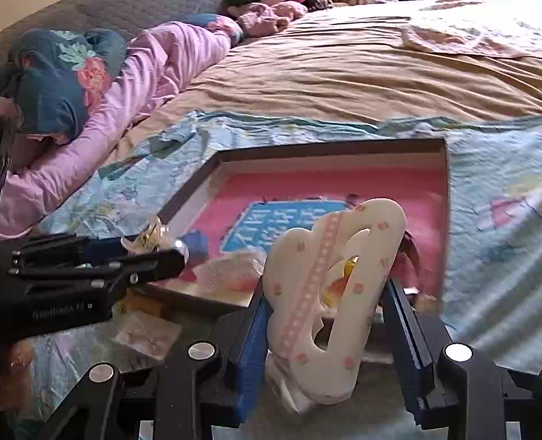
What is the Euclidean distance between pixel (342,8) and the white cloud-shaped clip seen at (333,298)? [metres] 1.818 metres
What is the Euclidean distance between pixel (386,225) and pixel (323,33)? [metres] 1.214 metres
What is the Euclidean distance between pixel (506,157) and pixel (140,107)? [metres] 0.891 metres
What is the Euclidean distance between pixel (309,132) and pixel (356,89)? [metres] 0.175 metres
What's the front-to-back distance from the white cloud-shaped clip seen at (333,298) to pixel (342,8), relative to the camera? [metres] 1.386 metres
